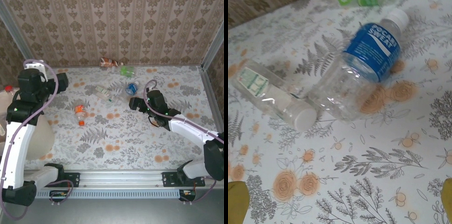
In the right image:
Guess how far the white bottle located at (276, 97) is from the lens.
Options: 15.3 cm | 28.0 cm
=> 28.0 cm
At what distance from the camera does the blue bottle located at (366, 59) appear?
Options: 22.4 cm | 13.8 cm
=> 22.4 cm
how far away is the spot at (292, 30) from the camera in this shot
Options: 41.3 cm | 22.9 cm
=> 41.3 cm
The spot at (386, 193) is less than 50 cm from camera, true?
Options: Yes | No
=> Yes
Between the blue bottle located at (366, 59) and the white bottle located at (276, 97), what's the distance?
Options: 8.8 cm | 13.9 cm | 34.6 cm | 21.9 cm
=> 13.9 cm
